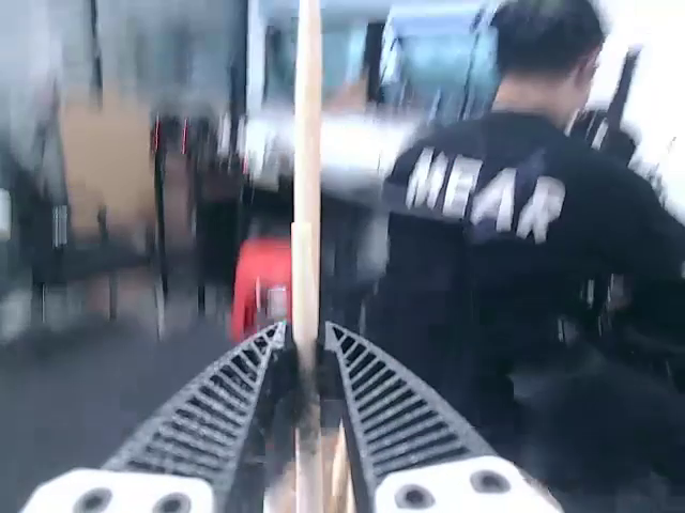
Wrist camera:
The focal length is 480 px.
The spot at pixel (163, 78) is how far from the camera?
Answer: Looks like 2652 millimetres.
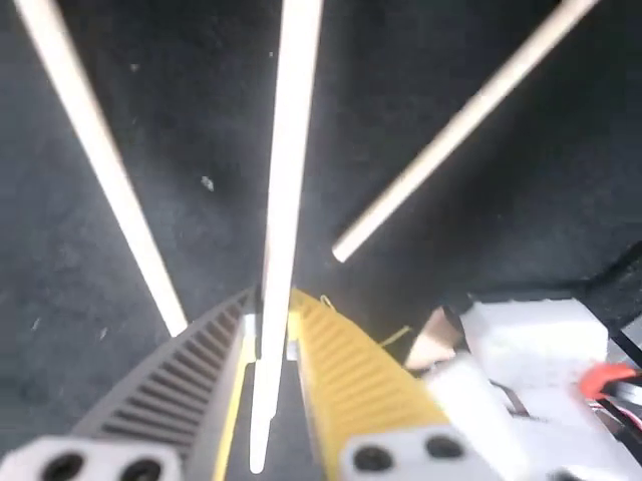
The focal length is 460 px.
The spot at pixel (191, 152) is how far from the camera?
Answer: Looks like 126 millimetres.
